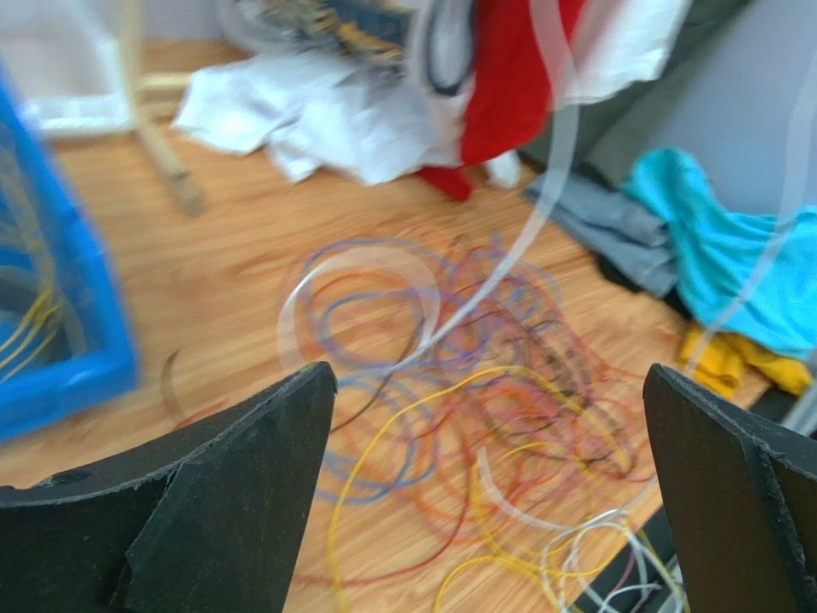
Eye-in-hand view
Where's the blue bin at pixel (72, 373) relative to the claw, left or right?
Answer: Left.
How much farther forward along the gripper's pointing direction is the blue bin than the fingertips?
Answer: 8.3 centimetres.
